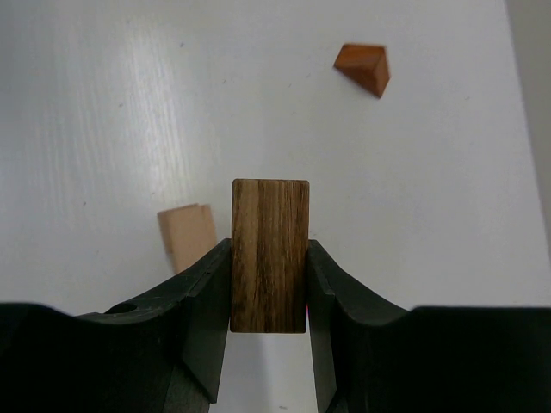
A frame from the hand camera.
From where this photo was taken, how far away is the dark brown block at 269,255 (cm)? 12.9 centimetres
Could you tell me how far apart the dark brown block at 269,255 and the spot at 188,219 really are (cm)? 11.5 centimetres
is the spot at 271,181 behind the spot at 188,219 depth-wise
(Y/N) N
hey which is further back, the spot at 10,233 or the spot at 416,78 the spot at 416,78
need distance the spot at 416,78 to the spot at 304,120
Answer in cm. 14.2 centimetres
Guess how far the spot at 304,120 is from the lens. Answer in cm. 31.2 centimetres
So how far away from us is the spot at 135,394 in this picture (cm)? 5.7 centimetres
